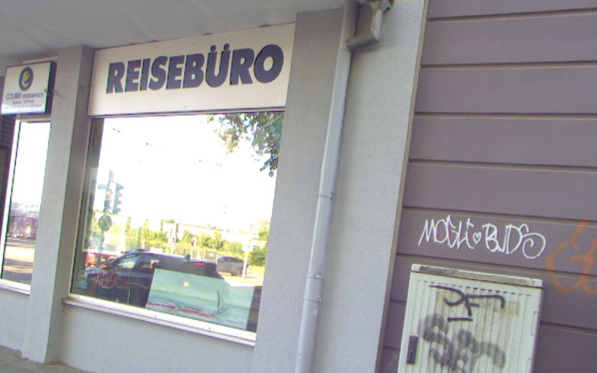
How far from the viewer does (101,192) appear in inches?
249

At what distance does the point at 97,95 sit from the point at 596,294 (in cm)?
486

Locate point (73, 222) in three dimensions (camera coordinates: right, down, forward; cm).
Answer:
(-229, 35, 635)

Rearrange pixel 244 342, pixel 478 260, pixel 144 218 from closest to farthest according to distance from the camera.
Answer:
pixel 478 260
pixel 244 342
pixel 144 218

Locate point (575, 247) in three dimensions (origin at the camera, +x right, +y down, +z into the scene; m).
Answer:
(1.67, 0.37, 3.98)

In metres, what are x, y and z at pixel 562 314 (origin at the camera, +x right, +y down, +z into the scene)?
(1.61, 0.75, 3.94)

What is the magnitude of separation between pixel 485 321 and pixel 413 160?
1.20m

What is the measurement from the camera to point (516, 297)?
12.3 feet

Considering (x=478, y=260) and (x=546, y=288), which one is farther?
(x=478, y=260)

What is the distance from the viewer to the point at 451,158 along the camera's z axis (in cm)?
436

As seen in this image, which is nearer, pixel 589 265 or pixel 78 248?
pixel 589 265

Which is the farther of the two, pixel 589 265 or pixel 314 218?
pixel 314 218

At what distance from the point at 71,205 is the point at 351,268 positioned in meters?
3.30

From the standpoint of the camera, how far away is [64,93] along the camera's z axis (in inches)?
259

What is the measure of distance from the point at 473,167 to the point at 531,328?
111 cm

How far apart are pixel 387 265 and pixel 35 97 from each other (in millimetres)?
4493

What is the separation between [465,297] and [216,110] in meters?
2.76

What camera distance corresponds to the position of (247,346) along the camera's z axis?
503 centimetres

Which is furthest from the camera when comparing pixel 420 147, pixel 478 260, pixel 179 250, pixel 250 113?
pixel 179 250

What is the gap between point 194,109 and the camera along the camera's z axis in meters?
5.74

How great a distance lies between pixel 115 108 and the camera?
20.7 feet

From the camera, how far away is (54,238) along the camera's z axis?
249 inches

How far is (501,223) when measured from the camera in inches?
164
